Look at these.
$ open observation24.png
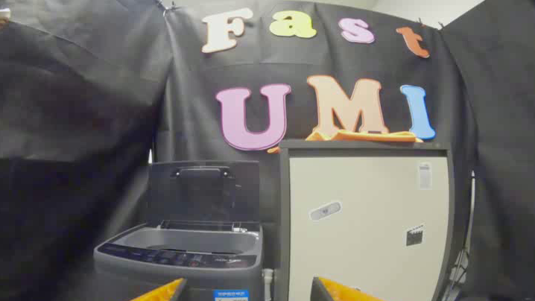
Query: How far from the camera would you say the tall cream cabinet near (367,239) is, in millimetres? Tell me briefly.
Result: Depth: 374mm.
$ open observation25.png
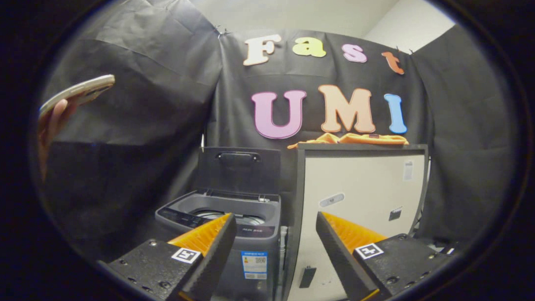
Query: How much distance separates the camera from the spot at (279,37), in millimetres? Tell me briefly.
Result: Maybe 878mm.
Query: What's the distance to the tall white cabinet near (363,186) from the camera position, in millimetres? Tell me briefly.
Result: I'd say 285mm.
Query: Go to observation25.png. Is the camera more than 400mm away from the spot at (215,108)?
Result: yes
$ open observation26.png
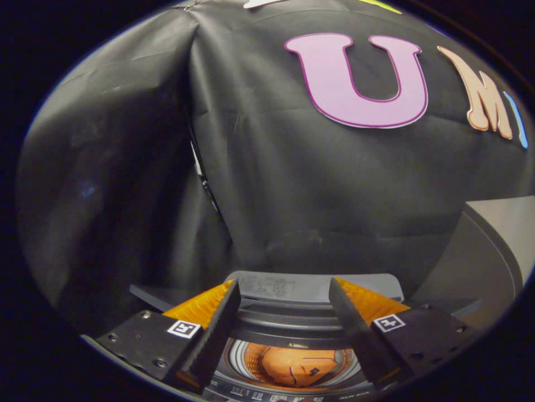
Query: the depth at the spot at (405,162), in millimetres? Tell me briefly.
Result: Close to 219mm.
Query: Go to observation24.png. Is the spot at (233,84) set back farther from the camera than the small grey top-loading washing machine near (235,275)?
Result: yes
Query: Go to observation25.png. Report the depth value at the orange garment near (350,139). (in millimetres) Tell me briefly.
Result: It's roughly 287mm from the lens.
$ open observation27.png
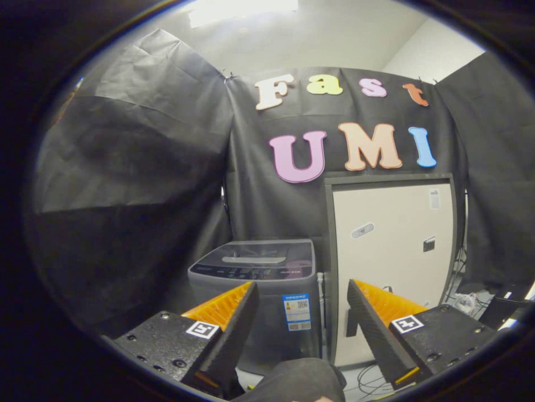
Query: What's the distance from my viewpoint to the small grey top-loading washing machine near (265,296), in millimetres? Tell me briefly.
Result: Its depth is about 153mm.
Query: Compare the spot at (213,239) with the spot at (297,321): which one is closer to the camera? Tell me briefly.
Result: The spot at (297,321) sits closer.
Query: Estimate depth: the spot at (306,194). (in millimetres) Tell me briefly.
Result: I'd say 388mm.
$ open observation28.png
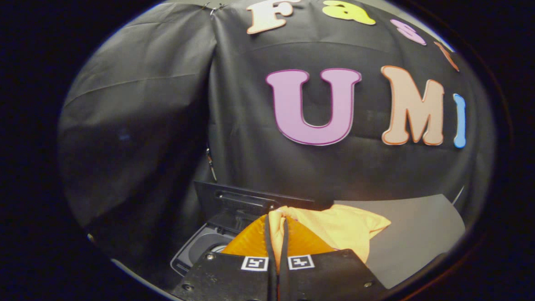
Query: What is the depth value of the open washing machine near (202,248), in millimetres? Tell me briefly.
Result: Close to 377mm.
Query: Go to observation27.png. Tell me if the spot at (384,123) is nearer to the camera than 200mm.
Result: no
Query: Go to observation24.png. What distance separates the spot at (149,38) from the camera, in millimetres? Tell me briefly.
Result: It's 863mm away.
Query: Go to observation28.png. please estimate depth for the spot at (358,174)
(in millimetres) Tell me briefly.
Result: That's 446mm.
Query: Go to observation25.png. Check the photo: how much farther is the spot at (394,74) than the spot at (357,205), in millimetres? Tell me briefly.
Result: About 434mm further away.
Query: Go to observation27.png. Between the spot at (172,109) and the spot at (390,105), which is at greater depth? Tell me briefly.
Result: The spot at (172,109), it's more distant.
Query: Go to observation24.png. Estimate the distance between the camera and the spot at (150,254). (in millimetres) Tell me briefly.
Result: It's 406mm away.
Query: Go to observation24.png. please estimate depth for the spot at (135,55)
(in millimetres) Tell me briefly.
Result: 753mm from the camera.
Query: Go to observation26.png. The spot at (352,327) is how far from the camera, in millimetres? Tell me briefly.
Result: 69mm from the camera.
